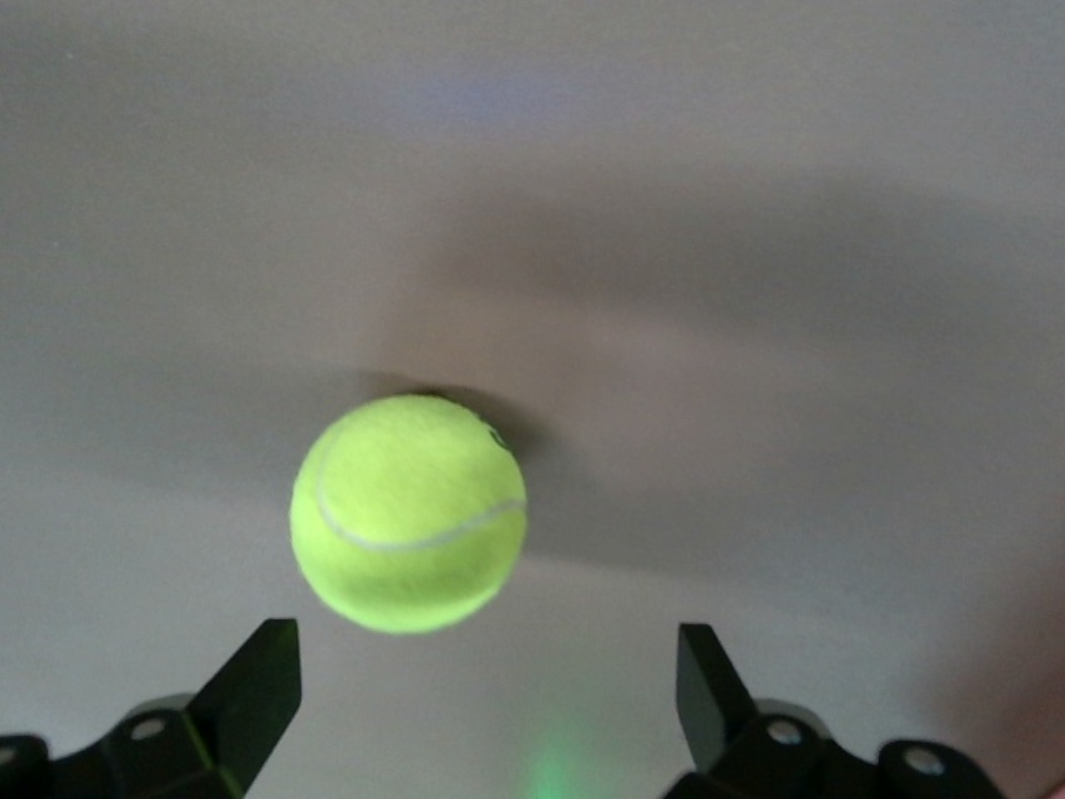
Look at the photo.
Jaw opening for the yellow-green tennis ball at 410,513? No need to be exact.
6 cm

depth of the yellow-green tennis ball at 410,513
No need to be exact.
15 cm

